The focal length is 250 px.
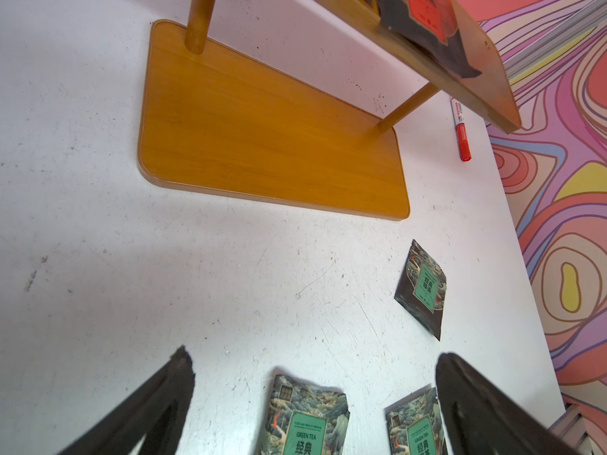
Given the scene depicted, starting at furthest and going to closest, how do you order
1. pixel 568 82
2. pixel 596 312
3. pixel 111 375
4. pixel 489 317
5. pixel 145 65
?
pixel 568 82 > pixel 596 312 > pixel 489 317 > pixel 145 65 > pixel 111 375

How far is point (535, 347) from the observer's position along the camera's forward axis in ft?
1.457

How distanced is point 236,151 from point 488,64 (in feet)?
0.752

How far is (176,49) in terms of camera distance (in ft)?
0.684

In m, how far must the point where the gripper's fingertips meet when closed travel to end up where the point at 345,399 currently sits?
0.149

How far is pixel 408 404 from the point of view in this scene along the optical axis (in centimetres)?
24.8

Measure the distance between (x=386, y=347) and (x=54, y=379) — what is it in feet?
0.815

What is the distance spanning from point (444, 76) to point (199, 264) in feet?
0.665

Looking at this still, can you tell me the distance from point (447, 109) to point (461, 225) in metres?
0.247

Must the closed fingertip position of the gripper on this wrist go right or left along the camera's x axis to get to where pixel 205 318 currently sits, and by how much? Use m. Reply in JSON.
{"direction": "left", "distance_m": 0.072}

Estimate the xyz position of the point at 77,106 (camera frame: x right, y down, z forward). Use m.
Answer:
(-0.148, -0.075, 0.172)

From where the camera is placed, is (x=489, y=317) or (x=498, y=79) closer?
(x=498, y=79)

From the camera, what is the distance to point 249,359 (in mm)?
187

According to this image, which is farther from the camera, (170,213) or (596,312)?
(596,312)

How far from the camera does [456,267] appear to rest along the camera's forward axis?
370mm

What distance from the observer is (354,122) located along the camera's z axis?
311 millimetres

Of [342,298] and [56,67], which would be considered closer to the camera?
[56,67]

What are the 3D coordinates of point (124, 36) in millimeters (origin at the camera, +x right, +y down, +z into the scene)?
(-137, -138, 199)

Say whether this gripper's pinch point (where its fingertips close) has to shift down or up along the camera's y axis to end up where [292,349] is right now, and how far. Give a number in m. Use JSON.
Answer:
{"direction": "down", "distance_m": 0.042}

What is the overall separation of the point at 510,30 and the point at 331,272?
723mm

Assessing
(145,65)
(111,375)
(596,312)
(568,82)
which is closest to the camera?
(111,375)

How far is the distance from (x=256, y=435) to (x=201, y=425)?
39 millimetres

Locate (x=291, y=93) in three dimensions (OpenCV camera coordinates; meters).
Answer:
(-0.012, -0.132, 0.265)

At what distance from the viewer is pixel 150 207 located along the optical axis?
179mm

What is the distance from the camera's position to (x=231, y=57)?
235 millimetres

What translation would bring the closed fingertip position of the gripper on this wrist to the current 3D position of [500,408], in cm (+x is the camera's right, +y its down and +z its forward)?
(4.7, -0.5, -3.1)

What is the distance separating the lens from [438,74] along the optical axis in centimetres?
15.6
